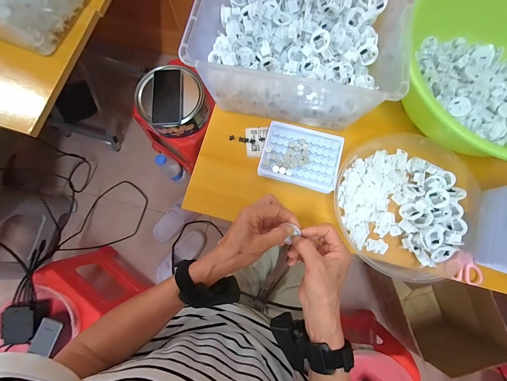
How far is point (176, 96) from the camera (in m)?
0.616
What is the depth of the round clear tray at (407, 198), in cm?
39.2
